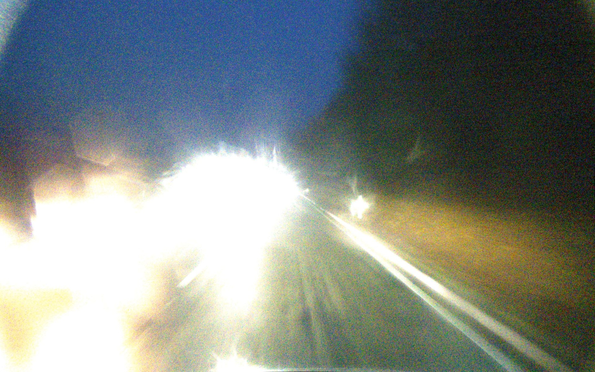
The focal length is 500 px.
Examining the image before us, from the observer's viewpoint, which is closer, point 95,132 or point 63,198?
point 63,198

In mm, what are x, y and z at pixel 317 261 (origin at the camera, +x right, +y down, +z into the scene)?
(308, 1519, 10164)

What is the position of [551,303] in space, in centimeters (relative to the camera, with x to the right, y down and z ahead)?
(305, 140, 612)

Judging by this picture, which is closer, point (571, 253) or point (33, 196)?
point (571, 253)

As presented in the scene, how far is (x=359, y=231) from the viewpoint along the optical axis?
16.0 meters

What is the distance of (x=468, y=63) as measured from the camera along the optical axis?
17.0 metres

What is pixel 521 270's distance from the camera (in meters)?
7.44

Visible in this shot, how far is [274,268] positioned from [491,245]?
3.98 m

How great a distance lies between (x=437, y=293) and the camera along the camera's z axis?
7.26 meters

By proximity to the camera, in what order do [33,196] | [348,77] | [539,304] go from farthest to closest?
[348,77]
[33,196]
[539,304]

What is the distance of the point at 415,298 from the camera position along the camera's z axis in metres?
7.01

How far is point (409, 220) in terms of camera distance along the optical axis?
49.8ft

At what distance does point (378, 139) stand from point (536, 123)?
79.7ft

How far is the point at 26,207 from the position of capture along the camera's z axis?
784 cm

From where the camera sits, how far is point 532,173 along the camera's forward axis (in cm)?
1066

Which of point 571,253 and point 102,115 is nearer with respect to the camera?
point 571,253

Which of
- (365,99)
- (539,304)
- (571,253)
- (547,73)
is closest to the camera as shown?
(539,304)

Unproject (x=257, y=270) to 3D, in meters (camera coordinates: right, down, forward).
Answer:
(-0.82, 1.51, 9.02)

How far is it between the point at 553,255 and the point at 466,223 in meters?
3.97

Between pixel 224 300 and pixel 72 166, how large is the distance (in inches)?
129

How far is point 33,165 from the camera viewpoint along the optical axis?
24.8ft

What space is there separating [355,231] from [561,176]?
8.16 metres

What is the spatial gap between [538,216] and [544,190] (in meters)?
1.00
